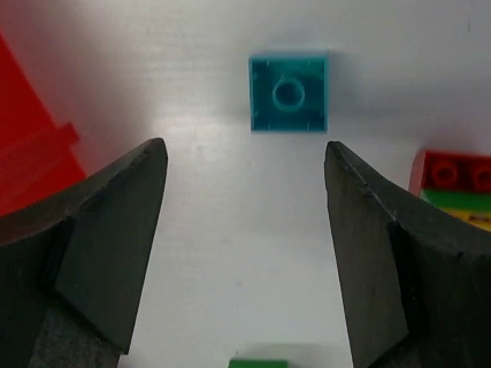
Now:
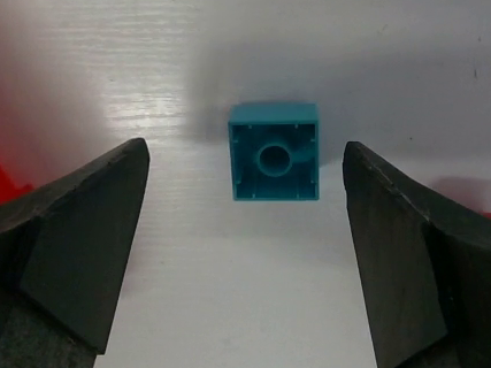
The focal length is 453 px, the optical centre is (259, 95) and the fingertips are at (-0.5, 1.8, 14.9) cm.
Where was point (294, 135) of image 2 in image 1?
[306, 72]
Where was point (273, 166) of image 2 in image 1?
[286, 101]
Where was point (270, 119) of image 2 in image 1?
[285, 58]
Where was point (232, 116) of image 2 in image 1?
[253, 56]
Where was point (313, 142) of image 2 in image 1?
[322, 80]
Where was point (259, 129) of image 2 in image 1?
[275, 66]
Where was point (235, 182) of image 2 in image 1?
[253, 113]
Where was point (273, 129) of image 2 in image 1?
[287, 68]
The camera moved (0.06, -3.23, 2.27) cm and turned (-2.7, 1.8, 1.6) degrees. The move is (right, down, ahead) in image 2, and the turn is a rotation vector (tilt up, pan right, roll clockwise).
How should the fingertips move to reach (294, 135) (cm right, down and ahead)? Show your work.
Match in image 1: (306, 72)
Lens distortion: small
With the camera's turn undone = (306, 72) rotated by (2.7, -1.8, -1.6) degrees = (291, 50)
Disparity in y = 50 - 135 = -85 px
Pixels from centre = 50 - 95 = -45 px
Depth = (focal length * move down - pixels from centre * move ahead) / disparity = (453 * (-3.23) - (-45) * 2.27) / (-85) = (-1463.19 - (-102.15)) / (-85) = -1361.04 / (-85) = 16.0 cm
Right of the camera = (x - centre x) * depth / focal length = (294 - 259) * 16.0 / 453 = 1.2 cm
Down from the camera = (y - centre y) * depth / focal length = (135 - 95) * 16.0 / 453 = 1.4 cm
From the fingertips = (right, down, depth) - fingertips = (1.2, 1.4, 16.0) - (-0.5, 1.8, 14.9) = (1.7, -0.4, 1.1) cm
Between the fingers? maybe
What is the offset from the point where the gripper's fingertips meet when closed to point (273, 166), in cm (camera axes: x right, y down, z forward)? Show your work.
Match in image 1: (286, 101)
Lens distortion: small
With the camera's turn undone = (286, 101) rotated by (2.7, -1.8, -1.6) degrees = (272, 79)
Disparity in y = 79 - 166 = -87 px
Pixels from centre = 79 - 95 = -16 px
Depth = (focal length * move down - pixels from centre * move ahead) / disparity = (453 * (-3.23) - (-16) * 2.27) / (-87) = (-1463.19 - (-36.32)) / (-87) = -1426.87 / (-87) = 16.4 cm
Right of the camera = (x - centre x) * depth / focal length = (273 - 259) * 16.4 / 453 = 0.5 cm
Down from the camera = (y - centre y) * depth / focal length = (166 - 95) * 16.4 / 453 = 2.6 cm
From the fingertips = (right, down, depth) - fingertips = (0.5, 2.6, 16.4) - (-0.5, 1.8, 14.9) = (1.0, 0.8, 1.5) cm
Between the fingers? maybe
